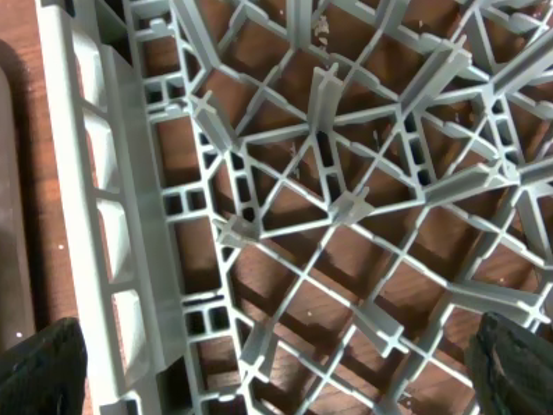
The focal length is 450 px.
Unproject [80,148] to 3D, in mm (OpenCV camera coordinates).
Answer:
(-77, -23, 175)

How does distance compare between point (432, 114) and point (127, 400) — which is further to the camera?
point (432, 114)

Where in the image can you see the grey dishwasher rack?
(330,206)

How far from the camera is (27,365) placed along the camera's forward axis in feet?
0.25

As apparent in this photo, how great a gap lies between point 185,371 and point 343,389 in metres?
0.09

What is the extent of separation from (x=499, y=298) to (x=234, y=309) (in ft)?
0.42

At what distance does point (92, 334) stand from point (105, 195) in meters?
0.06

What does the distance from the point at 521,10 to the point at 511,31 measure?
0.059 feet

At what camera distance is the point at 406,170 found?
25.3 centimetres

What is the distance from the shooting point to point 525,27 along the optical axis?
9.87 inches

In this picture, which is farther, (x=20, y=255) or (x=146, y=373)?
(x=20, y=255)

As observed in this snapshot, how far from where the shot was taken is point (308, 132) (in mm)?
256

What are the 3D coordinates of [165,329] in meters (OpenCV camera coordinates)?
(-0.054, 0.059, 0.221)

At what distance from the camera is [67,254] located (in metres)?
0.27

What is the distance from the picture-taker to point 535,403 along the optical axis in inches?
2.94

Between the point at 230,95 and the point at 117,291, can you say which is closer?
the point at 117,291

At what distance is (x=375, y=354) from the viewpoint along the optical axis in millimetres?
259

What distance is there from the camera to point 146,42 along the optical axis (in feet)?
0.90
